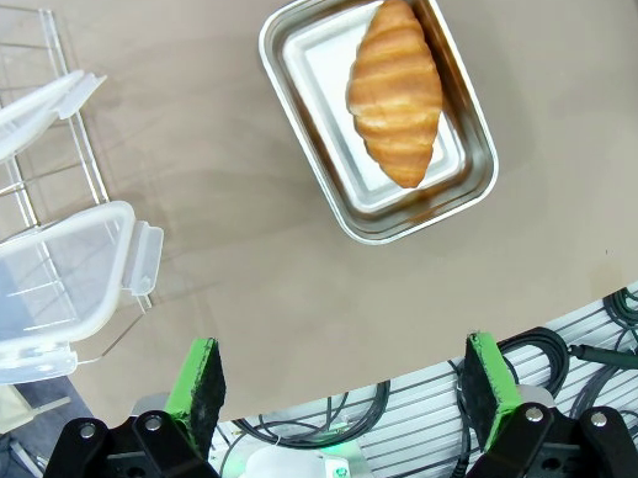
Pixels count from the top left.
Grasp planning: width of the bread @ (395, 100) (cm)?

6.8

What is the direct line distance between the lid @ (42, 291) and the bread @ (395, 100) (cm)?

35.1

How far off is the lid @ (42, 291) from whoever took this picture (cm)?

35.2

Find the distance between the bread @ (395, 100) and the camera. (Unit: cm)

31.2

